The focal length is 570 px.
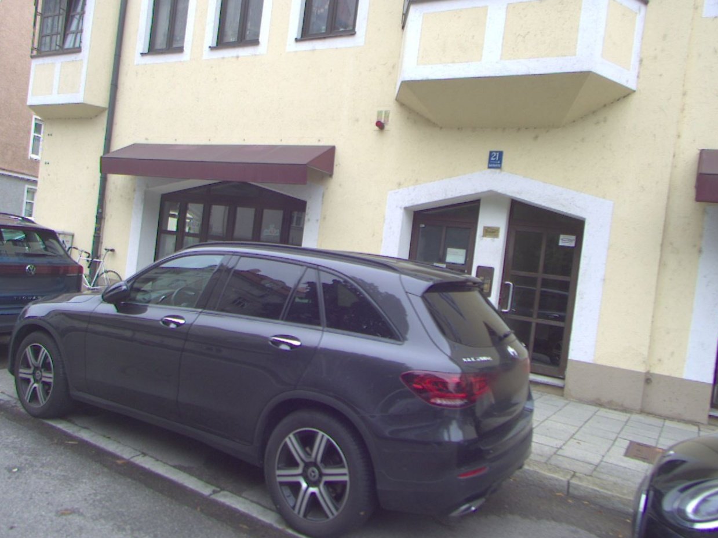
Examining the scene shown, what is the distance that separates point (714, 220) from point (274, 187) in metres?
6.59

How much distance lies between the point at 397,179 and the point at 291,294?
5678 millimetres

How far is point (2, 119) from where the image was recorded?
27.3 m

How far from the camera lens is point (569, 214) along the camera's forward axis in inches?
322

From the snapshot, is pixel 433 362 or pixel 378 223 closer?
pixel 433 362

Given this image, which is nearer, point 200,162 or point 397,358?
point 397,358

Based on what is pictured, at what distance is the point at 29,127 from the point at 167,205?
21.5 m

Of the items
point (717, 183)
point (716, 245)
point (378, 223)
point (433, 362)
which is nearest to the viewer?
point (433, 362)

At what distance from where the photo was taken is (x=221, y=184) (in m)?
11.3

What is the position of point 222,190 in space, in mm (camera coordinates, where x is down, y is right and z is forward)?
(-1726, -3125, 12980)

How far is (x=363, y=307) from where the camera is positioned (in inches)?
141

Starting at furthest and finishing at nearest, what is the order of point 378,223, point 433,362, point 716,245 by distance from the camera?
point 378,223, point 716,245, point 433,362

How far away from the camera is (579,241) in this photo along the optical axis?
26.8 feet

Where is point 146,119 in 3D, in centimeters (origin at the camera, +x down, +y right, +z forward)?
(-299, -440, 1170)

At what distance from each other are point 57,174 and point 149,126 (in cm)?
299

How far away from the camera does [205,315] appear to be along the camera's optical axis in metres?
3.82

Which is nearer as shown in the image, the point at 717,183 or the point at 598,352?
the point at 717,183

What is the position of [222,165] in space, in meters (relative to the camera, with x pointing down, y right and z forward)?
(-1.68, -2.34, 9.66)

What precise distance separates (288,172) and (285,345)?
238 inches

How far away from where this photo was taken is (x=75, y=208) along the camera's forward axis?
12596 millimetres

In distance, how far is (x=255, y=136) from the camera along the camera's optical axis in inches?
409

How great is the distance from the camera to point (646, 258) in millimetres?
7446

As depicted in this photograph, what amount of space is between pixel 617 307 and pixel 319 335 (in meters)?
5.50
